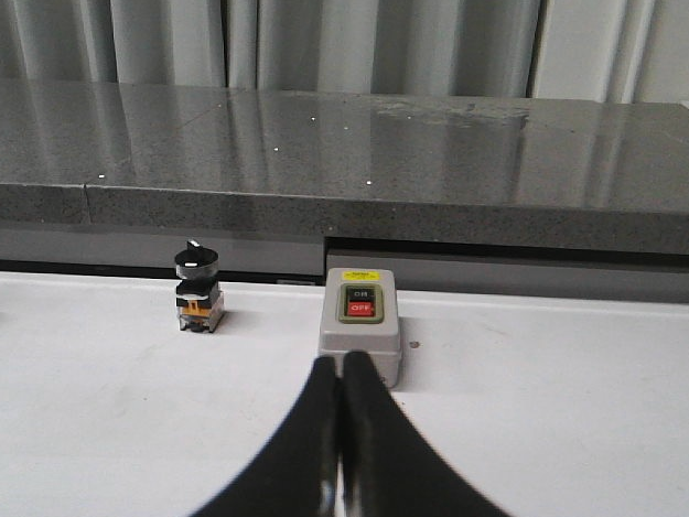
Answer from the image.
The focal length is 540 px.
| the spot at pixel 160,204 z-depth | 20 inches |
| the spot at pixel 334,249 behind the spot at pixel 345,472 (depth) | 17 inches |
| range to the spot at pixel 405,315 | 20 inches |
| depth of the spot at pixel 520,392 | 16 inches |
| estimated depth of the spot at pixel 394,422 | 3 inches |
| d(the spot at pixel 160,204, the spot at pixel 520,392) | 14 inches |
